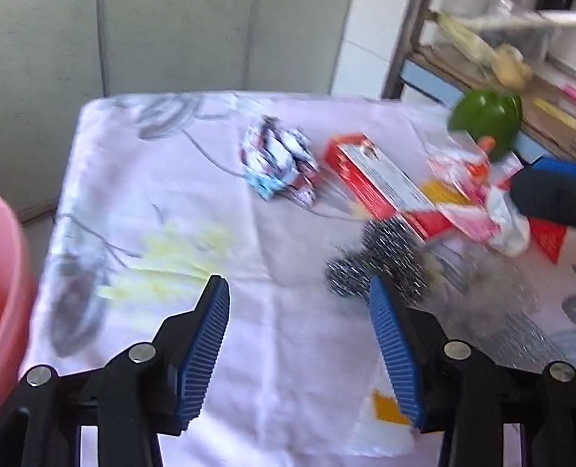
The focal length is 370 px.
Q1. Which is at less depth: the white packet @ 382,422 or the red carton @ 382,186?
A1. The white packet, by the look of it.

Q2. How much deeper does the green pepper @ 486,115 sit in the image than the pale pink cloth @ 245,382?
A2. The green pepper @ 486,115 sits 0.163 m further back.

Q3. What's the camera depth reading for the surface at 481,67?
A3. About 0.518 m.

Q4. the camera and the surface at 327,364 less than 0.1 m apart? Answer yes or no.
A4. no

Q5. The surface at 188,227 is how far from the camera?
A5. It's about 0.266 m away.

Q6. Is the surface at 350,144 nearer the camera than the crumpled wrapper @ 281,160 is? Answer yes or no.
A6. no

